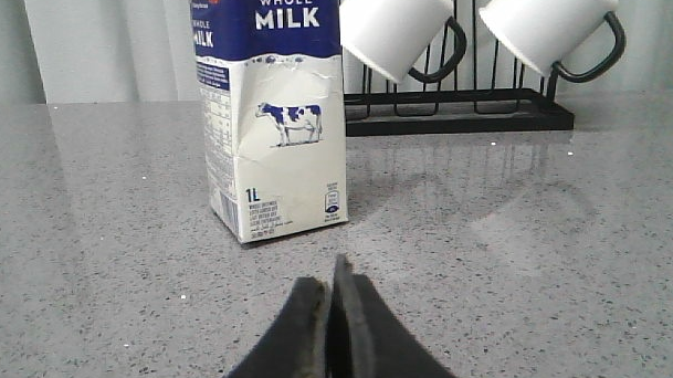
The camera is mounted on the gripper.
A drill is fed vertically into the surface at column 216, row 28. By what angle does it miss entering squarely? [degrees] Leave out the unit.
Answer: 88
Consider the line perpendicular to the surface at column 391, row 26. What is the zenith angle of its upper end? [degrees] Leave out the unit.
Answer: 87
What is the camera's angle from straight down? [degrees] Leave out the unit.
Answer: 68
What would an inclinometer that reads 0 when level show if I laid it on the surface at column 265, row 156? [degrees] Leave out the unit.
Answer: 90
